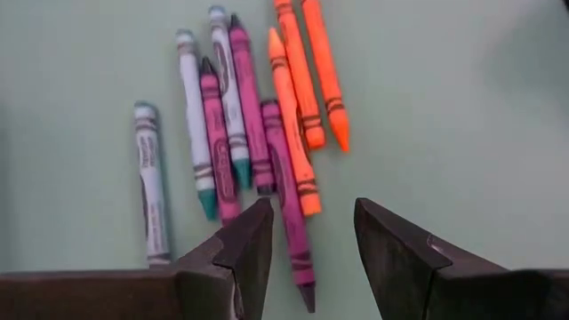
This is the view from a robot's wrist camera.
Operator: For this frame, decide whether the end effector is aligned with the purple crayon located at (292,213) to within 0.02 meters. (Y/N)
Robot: Y
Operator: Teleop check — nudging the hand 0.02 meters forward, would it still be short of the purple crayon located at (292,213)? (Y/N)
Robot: N
